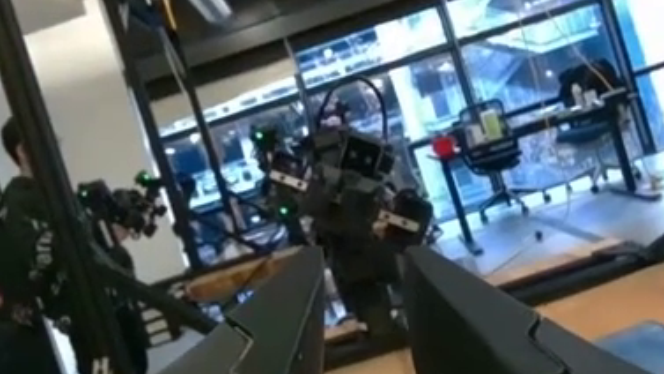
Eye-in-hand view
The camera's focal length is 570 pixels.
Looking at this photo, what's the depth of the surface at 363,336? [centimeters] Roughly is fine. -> I'd estimate 79 centimeters.
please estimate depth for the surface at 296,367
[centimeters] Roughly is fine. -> Looks like 7 centimeters.
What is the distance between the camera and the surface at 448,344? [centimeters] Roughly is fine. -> Roughly 8 centimeters.
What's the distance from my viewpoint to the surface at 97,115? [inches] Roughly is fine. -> Close to 131 inches.
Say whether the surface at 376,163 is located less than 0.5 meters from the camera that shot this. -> No
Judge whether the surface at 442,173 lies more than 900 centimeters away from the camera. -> No
